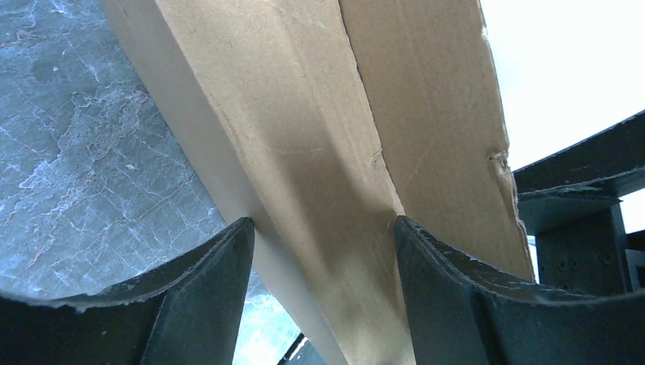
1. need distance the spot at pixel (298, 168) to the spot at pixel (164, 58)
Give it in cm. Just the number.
6.1
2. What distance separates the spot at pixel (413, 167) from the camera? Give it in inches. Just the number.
5.4
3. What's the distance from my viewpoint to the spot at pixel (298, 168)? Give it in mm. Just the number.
117
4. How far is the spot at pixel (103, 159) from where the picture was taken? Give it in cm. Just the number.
22.4
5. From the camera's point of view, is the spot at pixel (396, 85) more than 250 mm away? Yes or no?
No
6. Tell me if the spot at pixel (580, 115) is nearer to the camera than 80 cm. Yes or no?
Yes
